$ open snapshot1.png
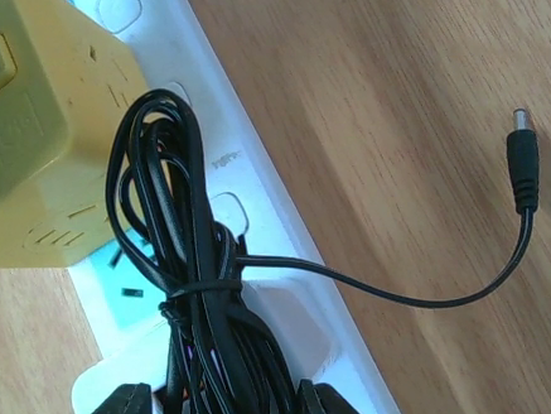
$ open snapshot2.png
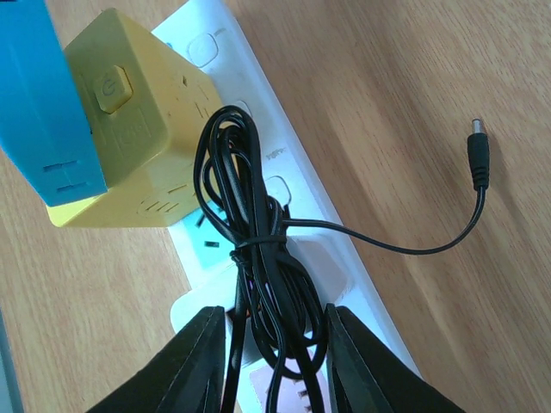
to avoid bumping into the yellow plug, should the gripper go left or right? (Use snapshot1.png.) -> Right.
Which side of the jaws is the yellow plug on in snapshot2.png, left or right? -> Left.
